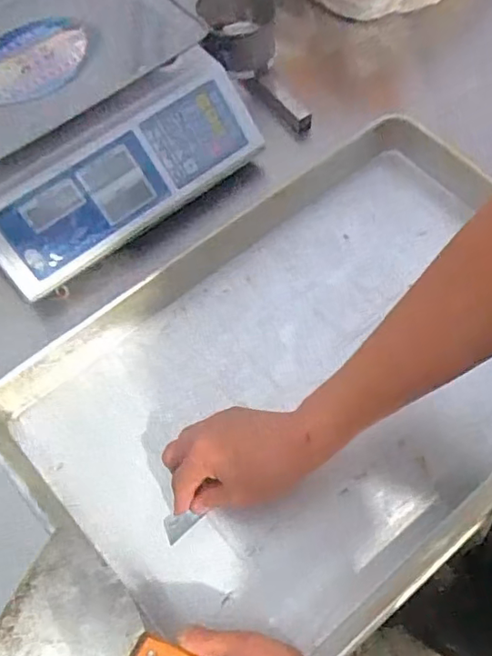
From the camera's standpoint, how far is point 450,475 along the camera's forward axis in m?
0.522

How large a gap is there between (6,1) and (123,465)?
561 millimetres

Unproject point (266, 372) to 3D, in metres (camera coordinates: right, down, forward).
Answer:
(0.024, 0.053, 0.585)

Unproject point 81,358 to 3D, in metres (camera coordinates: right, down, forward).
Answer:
(-0.170, 0.038, 0.591)

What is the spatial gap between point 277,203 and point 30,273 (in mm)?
291

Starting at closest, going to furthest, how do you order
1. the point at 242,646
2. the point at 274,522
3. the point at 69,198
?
the point at 242,646 < the point at 274,522 < the point at 69,198

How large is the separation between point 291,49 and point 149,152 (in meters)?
0.280

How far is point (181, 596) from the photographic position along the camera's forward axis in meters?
0.475

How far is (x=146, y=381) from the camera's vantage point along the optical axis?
0.586m

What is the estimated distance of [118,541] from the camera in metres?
0.506

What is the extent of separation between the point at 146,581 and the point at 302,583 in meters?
0.144

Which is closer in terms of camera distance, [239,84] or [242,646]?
[242,646]

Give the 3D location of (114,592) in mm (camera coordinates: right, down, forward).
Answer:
(-100, 204, 398)

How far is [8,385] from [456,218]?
52.9 centimetres

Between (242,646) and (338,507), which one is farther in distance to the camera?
(338,507)

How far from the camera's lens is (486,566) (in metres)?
0.597

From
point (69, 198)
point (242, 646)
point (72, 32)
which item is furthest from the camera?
point (72, 32)

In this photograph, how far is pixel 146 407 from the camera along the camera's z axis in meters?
0.571

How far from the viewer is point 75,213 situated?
0.633 m

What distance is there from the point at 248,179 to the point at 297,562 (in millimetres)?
454

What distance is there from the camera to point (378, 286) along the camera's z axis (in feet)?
2.084

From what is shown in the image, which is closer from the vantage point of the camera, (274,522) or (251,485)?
(251,485)

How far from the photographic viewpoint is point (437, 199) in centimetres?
68.5
